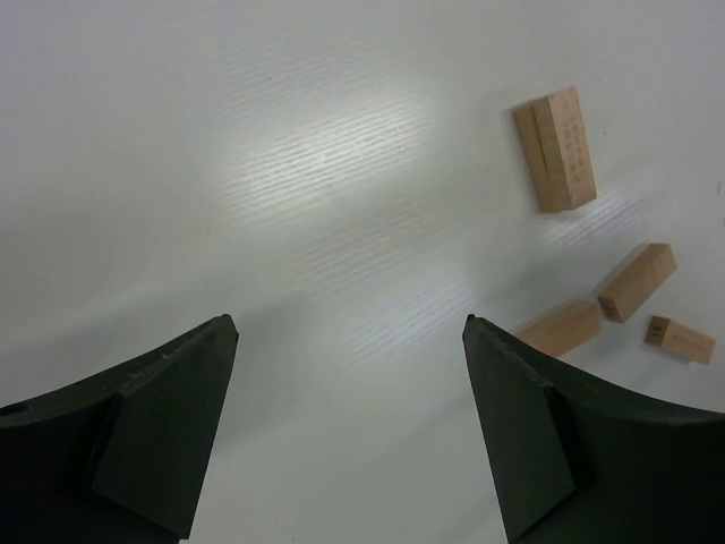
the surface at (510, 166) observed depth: 299 millimeters
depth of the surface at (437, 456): 303 millimeters
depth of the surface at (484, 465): 322 millimeters
